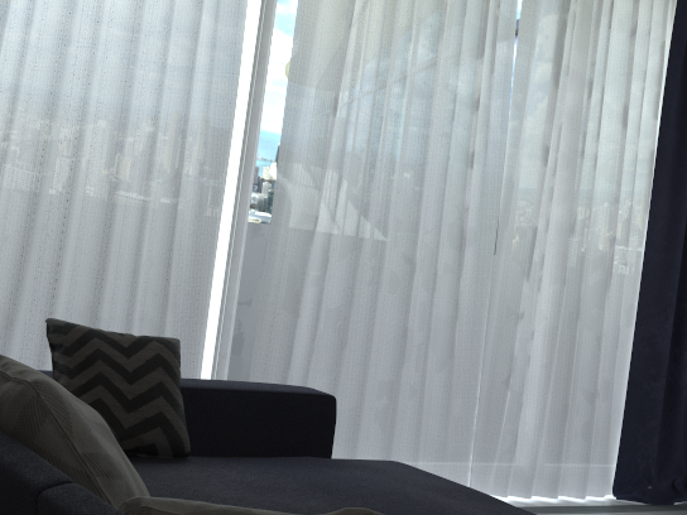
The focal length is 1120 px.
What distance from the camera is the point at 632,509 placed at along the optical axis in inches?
202

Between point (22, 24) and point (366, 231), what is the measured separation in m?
1.56

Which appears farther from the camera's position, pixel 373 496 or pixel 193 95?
pixel 193 95

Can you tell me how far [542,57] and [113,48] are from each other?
1.99 metres

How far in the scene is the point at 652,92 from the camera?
17.3ft

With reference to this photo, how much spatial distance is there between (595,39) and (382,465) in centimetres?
237

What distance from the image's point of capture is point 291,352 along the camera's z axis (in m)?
4.24

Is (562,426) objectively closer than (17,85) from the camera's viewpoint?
No

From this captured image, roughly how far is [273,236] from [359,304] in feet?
1.63

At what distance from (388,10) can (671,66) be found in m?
1.67

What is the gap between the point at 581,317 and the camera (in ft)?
17.0

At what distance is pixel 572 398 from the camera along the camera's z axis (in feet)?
16.9

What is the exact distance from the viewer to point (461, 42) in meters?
4.62

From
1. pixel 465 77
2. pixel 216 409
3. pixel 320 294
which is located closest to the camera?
pixel 216 409

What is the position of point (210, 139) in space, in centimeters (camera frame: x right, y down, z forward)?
(-49, -44, 410)

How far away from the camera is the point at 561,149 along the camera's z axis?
16.5 ft

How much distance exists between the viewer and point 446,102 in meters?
4.63

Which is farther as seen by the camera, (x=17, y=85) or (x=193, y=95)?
(x=193, y=95)

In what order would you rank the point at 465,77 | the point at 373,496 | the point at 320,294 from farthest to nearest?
the point at 465,77, the point at 320,294, the point at 373,496

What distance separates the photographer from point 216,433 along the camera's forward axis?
3.46m

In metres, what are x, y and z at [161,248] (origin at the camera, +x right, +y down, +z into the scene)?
(-0.65, -0.04, 4.01)

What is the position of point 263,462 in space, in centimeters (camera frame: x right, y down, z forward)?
(-23, 59, 332)

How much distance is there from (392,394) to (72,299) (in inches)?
53.6
